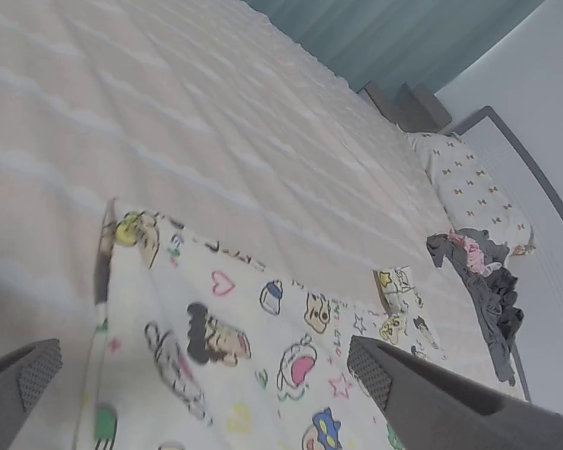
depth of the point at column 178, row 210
0.252 metres
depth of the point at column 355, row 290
0.410 metres
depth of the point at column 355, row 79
1.586 metres
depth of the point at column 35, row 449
0.103 metres
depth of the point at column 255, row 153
0.390 metres
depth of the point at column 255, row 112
0.455 metres
